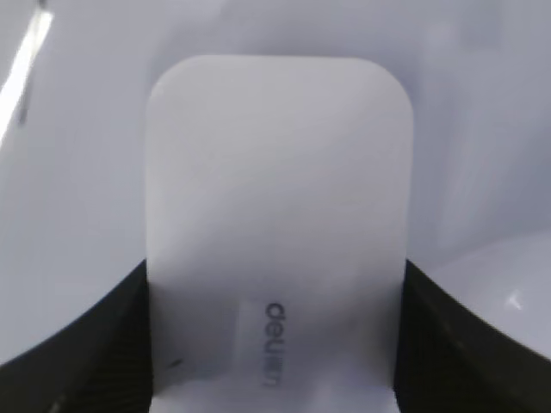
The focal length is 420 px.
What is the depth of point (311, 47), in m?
0.13
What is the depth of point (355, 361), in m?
0.11
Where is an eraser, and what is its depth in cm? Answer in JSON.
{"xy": [276, 171], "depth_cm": 10.2}
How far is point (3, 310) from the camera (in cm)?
15.3
